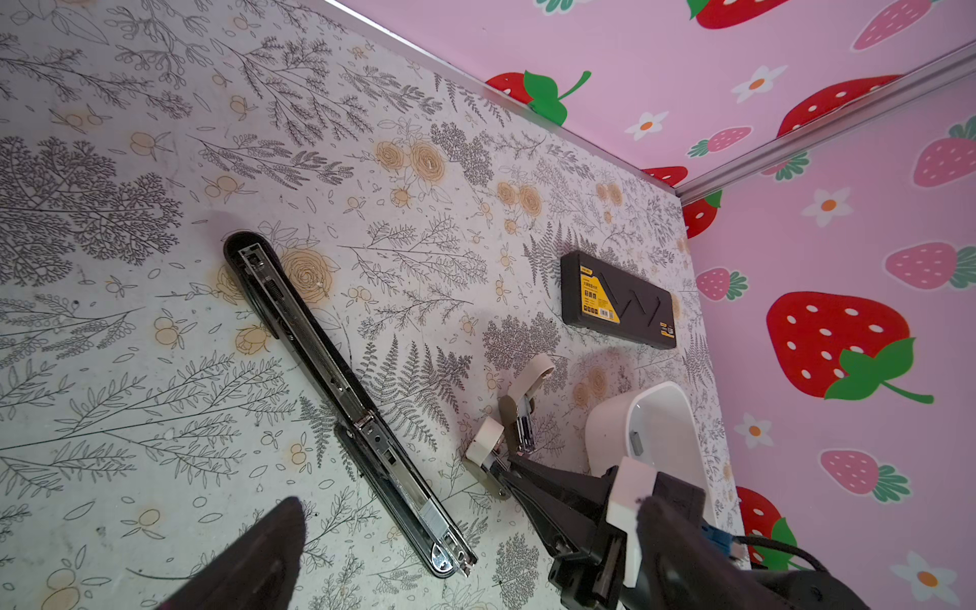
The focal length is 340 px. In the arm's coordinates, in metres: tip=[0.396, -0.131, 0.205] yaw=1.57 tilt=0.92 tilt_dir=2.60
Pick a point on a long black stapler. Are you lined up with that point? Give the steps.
Long black stapler: pixel (338, 380)
Going straight down, the gripper lands at: (320, 463)
Offset right in the picture ≈ 0.000 m
Offset up in the picture ≈ 0.053 m
Picture right, in the arm's axes = (cos(yaw), sin(yaw)) = (cos(1.57), sin(1.57)) = (0.001, 1.000)
Picture up, in the arm's axes = (-sin(yaw), cos(yaw)) = (-1.000, 0.001)
Move = offset right × picture right + offset up × picture up = 0.000 × (0.001, 1.000) + 0.053 × (-1.000, 0.001) = (-0.053, 0.000) m
Goal = tip + move = (0.396, -0.131) + (-0.053, 0.000) = (0.343, -0.131) m
Length of the move = √((-0.053)² + 0.000²) = 0.053 m
Lined up (within 0.02 m)? 0.053 ≥ 0.02, so no
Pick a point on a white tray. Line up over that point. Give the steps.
White tray: pixel (608, 417)
Going straight down, the gripper lands at: (320, 463)
Offset right in the picture ≈ 0.295 m
Offset up in the picture ≈ 0.031 m
Picture right, in the arm's axes = (cos(yaw), sin(yaw)) = (cos(1.57), sin(1.57)) = (0.001, 1.000)
Picture up, in the arm's axes = (-sin(yaw), cos(yaw)) = (-1.000, 0.001)
Move = offset right × picture right + offset up × picture up = 0.295 × (0.001, 1.000) + 0.031 × (-1.000, 0.001) = (-0.031, 0.295) m
Goal = tip + move = (0.396, -0.131) + (-0.031, 0.295) = (0.365, 0.164) m
Length of the move = √((-0.031)² + 0.295²) = 0.297 m
Lined up to begin with (within 0.02 m)? 0.297 ≥ 0.02, so no
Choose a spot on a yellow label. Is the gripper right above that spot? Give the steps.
Yellow label: pixel (597, 296)
Going straight down, the gripper lands at: (320, 463)
Offset right in the picture ≈ 0.309 m
Offset up in the picture ≈ 0.172 m
Picture right, in the arm's axes = (cos(yaw), sin(yaw)) = (cos(1.57), sin(1.57)) = (0.001, 1.000)
Picture up, in the arm's axes = (-sin(yaw), cos(yaw)) = (-1.000, 0.001)
Move = offset right × picture right + offset up × picture up = 0.309 × (0.001, 1.000) + 0.172 × (-1.000, 0.001) = (-0.172, 0.309) m
Goal = tip + move = (0.396, -0.131) + (-0.172, 0.309) = (0.224, 0.178) m
Length of the move = √((-0.172)² + 0.309²) = 0.354 m
Lined up (within 0.02 m)? 0.354 ≥ 0.02, so no
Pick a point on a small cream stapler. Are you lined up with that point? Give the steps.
Small cream stapler: pixel (532, 375)
Going straight down, the gripper lands at: (320, 463)
Offset right in the picture ≈ 0.160 m
Offset up in the picture ≈ 0.064 m
Picture right, in the arm's axes = (cos(yaw), sin(yaw)) = (cos(1.57), sin(1.57)) = (0.001, 1.000)
Picture up, in the arm's axes = (-sin(yaw), cos(yaw)) = (-1.000, 0.001)
Move = offset right × picture right + offset up × picture up = 0.160 × (0.001, 1.000) + 0.064 × (-1.000, 0.001) = (-0.064, 0.160) m
Goal = tip + move = (0.396, -0.131) + (-0.064, 0.160) = (0.332, 0.029) m
Length of the move = √((-0.064)² + 0.160²) = 0.172 m
Lined up (within 0.02 m)? 0.172 ≥ 0.02, so no
